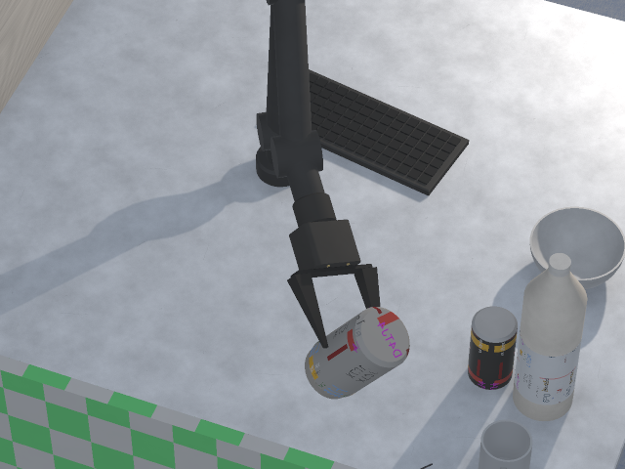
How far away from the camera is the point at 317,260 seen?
10.525ft

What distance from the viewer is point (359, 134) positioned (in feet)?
12.206

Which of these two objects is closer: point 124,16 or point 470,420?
point 470,420

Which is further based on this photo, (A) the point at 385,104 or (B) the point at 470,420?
(A) the point at 385,104

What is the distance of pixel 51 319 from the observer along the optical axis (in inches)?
137.62

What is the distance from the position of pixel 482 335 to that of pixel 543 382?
0.109 m

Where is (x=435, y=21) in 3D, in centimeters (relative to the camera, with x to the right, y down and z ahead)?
(20.6, -35.6, 390.5)

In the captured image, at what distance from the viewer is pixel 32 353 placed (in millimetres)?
3454

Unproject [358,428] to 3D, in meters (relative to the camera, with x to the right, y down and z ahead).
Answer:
(0.067, 0.280, 3.366)

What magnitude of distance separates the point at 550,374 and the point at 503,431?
0.104 meters

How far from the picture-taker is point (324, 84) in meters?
3.788

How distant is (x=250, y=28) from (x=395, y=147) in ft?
1.211

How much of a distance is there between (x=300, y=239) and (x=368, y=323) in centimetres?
17.0

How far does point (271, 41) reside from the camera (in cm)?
338.5

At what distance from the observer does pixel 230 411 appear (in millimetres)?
3385

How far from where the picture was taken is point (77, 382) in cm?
274.1
